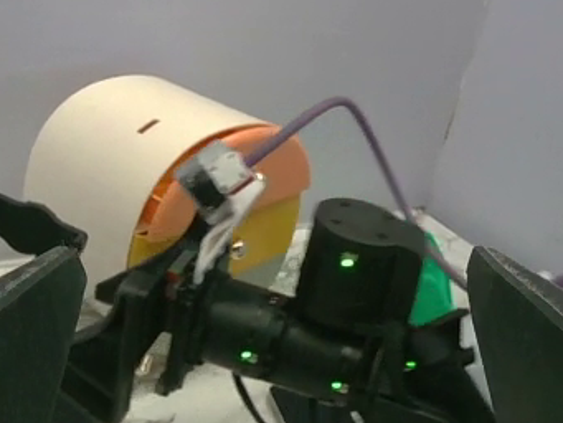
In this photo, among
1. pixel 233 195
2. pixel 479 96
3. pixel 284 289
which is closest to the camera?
pixel 233 195

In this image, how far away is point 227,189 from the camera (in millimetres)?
369

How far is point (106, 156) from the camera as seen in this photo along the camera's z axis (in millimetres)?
569

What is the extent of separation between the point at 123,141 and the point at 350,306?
0.292 m

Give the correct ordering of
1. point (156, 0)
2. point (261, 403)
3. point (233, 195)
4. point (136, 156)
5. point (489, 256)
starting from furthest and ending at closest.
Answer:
point (156, 0) > point (261, 403) > point (136, 156) > point (233, 195) > point (489, 256)

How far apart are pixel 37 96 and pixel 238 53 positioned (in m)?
0.247

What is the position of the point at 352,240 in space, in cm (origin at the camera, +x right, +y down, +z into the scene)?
(3.9, 1.5, 35.2)

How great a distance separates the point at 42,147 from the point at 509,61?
2.321 ft

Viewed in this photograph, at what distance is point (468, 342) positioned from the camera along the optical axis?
15.18 inches

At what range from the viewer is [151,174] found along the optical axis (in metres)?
0.538

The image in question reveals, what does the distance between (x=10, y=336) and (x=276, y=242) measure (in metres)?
0.577

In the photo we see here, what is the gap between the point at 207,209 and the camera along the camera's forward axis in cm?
38.0

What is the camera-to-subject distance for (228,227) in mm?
386

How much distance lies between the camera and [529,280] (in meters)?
0.117

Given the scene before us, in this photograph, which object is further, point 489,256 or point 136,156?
point 136,156

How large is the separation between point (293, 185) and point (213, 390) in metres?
0.216

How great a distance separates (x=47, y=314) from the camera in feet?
0.430

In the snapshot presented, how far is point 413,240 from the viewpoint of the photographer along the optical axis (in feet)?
1.207

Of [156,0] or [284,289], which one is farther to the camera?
[284,289]

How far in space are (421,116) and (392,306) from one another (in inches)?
28.64

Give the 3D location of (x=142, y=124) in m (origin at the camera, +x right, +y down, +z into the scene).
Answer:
(-0.123, -0.078, 0.579)

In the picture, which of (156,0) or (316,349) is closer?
(316,349)

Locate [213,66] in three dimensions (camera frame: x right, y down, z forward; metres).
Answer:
(-0.084, -0.180, 0.803)
